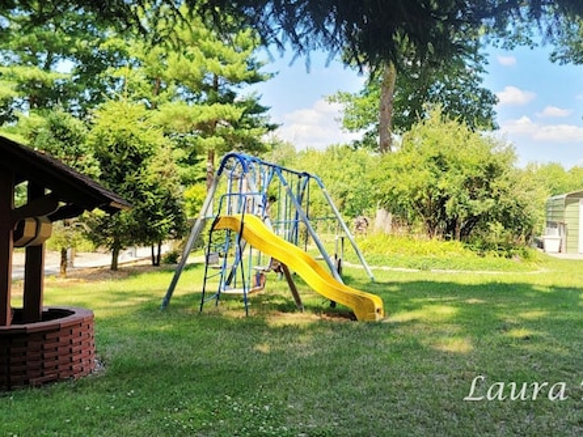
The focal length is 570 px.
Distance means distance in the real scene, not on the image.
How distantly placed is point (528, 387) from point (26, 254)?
13.3 ft

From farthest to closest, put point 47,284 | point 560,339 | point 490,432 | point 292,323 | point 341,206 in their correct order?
1. point 341,206
2. point 47,284
3. point 292,323
4. point 560,339
5. point 490,432

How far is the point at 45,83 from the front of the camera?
63.4ft

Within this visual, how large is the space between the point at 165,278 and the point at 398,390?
8109 millimetres

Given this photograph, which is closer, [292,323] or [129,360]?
[129,360]

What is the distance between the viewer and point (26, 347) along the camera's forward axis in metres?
4.12

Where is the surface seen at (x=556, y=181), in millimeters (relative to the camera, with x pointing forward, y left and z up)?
(46729, -22345, 3155)

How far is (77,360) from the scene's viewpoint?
14.4 ft

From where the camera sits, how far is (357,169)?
104ft

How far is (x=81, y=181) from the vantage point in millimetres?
4311

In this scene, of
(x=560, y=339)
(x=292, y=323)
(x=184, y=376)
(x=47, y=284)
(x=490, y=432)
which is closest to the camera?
(x=490, y=432)

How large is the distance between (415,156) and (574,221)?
9.61 metres

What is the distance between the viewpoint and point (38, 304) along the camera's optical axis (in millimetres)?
4802

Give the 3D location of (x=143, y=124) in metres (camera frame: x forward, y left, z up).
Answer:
(12.22, 3.11, 1.98)

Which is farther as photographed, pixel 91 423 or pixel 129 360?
pixel 129 360

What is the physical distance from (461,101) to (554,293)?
15.0m

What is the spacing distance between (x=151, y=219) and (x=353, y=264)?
5308 millimetres

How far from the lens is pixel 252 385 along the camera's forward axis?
4.09 metres

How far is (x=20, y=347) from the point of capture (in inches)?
162

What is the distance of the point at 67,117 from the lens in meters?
18.3

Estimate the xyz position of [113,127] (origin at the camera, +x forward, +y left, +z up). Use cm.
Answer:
(1147, 350, 180)

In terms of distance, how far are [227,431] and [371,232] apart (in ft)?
53.0
